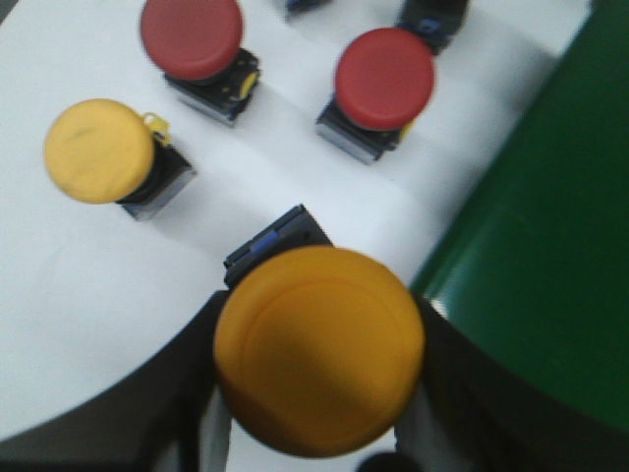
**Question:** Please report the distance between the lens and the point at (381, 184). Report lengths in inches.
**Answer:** 9.9 in.

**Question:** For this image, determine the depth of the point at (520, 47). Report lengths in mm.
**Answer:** 257 mm.

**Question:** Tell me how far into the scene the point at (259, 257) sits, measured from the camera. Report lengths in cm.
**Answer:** 13.3 cm.

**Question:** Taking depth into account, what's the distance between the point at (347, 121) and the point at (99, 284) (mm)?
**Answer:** 146 mm.

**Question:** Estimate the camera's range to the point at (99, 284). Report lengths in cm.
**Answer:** 24.2 cm.

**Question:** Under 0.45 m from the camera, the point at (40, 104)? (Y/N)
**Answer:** Y.

